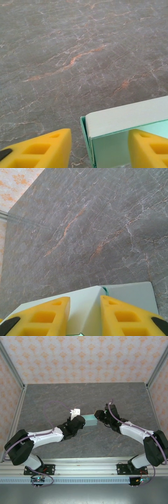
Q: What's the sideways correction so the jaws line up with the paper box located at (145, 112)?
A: 33 mm to the right, approximately.
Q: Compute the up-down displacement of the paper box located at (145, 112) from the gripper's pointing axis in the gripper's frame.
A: You need 11 mm up.
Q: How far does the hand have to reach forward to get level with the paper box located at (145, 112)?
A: 12 mm along the approach axis.
